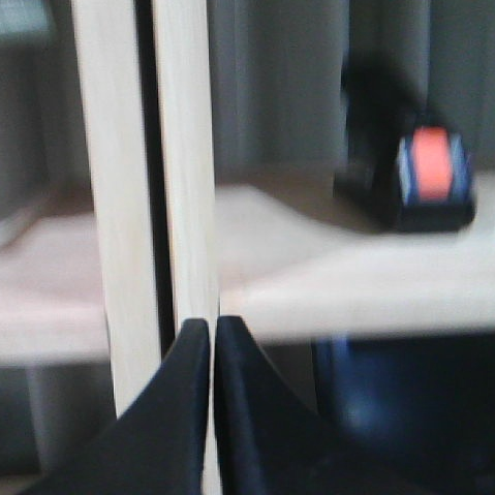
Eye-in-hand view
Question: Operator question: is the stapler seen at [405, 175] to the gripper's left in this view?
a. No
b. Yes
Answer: a

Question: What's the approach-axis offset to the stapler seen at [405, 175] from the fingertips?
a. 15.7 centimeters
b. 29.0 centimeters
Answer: a

